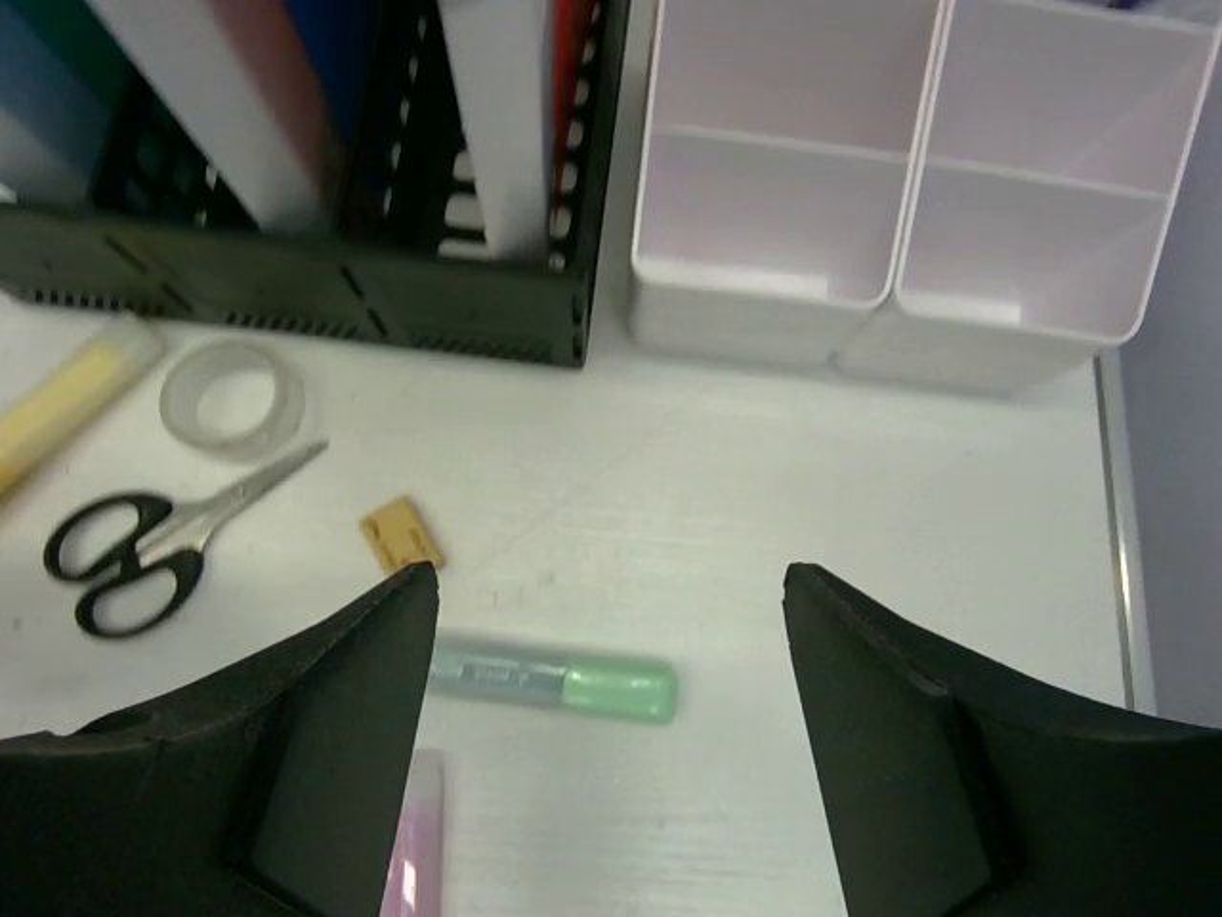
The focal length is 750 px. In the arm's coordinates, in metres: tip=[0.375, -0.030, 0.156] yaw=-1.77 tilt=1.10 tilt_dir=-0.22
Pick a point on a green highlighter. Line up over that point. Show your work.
Green highlighter: at (489, 669)
Going straight down, the gripper lands at: (598, 625)
Gap right in the picture ≈ -0.043 m
Gap up in the picture ≈ -0.018 m
Picture right, in the arm's axes = (cos(yaw), sin(yaw)) = (cos(-1.77), sin(-1.77)) = (-0.198, -0.980)
Picture up, in the arm's axes = (-sin(yaw), cos(yaw)) = (0.980, -0.198)
Move = gap right × picture right + gap up × picture up = -0.043 × (-0.198, -0.980) + (-0.018) × (0.980, -0.198) = (-0.009, 0.046) m
New position = tip + move = (0.375, -0.030) + (-0.009, 0.046) = (0.366, 0.016) m
Length of the move = √((-0.009)² + 0.046²) = 0.047 m
Lined up before the move (within 0.02 m)? 0.047 ≥ 0.02, so no
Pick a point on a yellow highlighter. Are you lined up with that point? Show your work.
Yellow highlighter: at (125, 348)
Going straight down, the gripper lands at: (598, 625)
Gap right in the picture ≈ -0.202 m
Gap up in the picture ≈ 0.114 m
Picture right, in the arm's axes = (cos(yaw), sin(yaw)) = (cos(-1.77), sin(-1.77)) = (-0.198, -0.980)
Picture up, in the arm's axes = (-sin(yaw), cos(yaw)) = (0.980, -0.198)
Move = gap right × picture right + gap up × picture up = -0.202 × (-0.198, -0.980) + 0.114 × (0.980, -0.198) = (0.152, 0.175) m
New position = tip + move = (0.375, -0.030) + (0.152, 0.175) = (0.527, 0.145) m
Length of the move = √(0.152² + 0.175²) = 0.232 m
Lined up (within 0.02 m)? 0.232 ≥ 0.02, so no
